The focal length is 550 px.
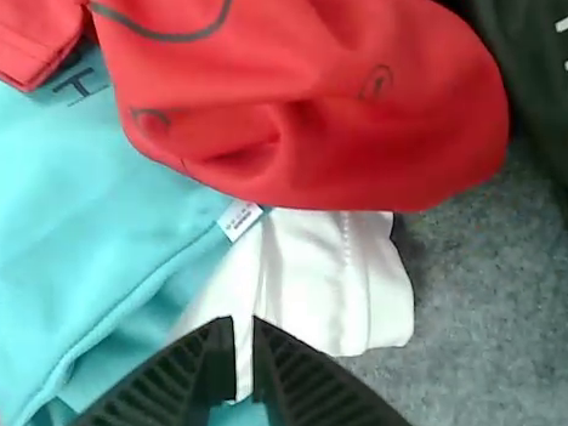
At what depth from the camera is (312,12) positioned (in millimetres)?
143

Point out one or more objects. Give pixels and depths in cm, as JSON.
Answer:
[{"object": "teal shirt", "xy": [50, 262], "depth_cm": 17.5}, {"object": "white shirt", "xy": [330, 285], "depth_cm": 19.8}, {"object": "red shirt", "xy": [294, 80], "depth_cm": 14.2}]

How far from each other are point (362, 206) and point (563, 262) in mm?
105

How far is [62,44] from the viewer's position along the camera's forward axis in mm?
203

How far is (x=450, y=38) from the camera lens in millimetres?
178

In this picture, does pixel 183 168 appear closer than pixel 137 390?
No

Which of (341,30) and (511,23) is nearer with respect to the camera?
(341,30)

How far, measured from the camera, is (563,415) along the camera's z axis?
0.750 ft

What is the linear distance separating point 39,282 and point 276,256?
0.080 meters

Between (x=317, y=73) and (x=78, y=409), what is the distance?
0.125 m

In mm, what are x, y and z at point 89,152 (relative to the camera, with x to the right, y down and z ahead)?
(-67, -21, 187)

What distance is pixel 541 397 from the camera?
22.9 centimetres

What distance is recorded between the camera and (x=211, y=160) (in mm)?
165

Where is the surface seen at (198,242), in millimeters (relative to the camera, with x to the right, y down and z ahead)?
(-28, 10, 179)

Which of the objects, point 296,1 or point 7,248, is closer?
point 296,1

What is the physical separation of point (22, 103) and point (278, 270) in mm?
118

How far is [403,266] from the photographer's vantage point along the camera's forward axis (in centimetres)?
23.3

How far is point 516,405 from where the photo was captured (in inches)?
9.07
